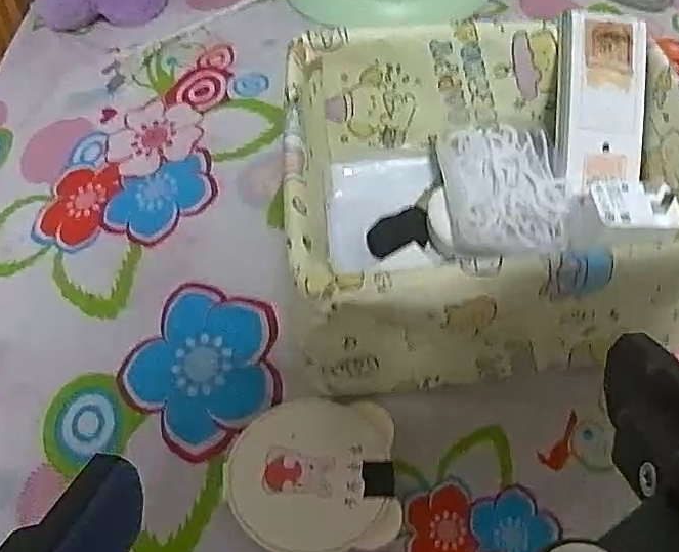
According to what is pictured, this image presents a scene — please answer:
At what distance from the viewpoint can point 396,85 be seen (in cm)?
31.9

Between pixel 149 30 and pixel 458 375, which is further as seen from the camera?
pixel 149 30

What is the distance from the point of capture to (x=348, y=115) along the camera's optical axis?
33.2 centimetres

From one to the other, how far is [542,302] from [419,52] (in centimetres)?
15.3

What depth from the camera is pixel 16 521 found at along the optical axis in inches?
10.33

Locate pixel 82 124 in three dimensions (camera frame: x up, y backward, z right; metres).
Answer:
(0.109, -0.422, -0.188)

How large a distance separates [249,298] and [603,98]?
21.0 centimetres

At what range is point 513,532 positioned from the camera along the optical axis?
0.250m

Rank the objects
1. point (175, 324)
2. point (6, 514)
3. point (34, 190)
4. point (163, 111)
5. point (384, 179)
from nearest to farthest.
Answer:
point (6, 514)
point (175, 324)
point (384, 179)
point (34, 190)
point (163, 111)

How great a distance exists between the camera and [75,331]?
32.2 cm

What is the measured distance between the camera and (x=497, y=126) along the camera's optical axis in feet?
1.115

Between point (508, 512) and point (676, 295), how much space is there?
11.9 cm

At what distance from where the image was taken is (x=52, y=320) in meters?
0.328

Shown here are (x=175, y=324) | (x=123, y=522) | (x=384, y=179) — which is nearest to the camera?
(x=123, y=522)

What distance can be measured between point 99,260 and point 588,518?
0.292 metres

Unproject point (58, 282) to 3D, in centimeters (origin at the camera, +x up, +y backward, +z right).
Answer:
(-0.3, -34.2, -16.4)

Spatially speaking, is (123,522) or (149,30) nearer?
(123,522)

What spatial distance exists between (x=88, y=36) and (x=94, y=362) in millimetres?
324

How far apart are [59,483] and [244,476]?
0.096 metres

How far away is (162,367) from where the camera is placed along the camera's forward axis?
12.11 inches

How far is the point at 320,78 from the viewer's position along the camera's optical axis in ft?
1.019

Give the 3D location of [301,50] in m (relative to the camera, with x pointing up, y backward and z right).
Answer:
(0.109, -0.293, -0.020)
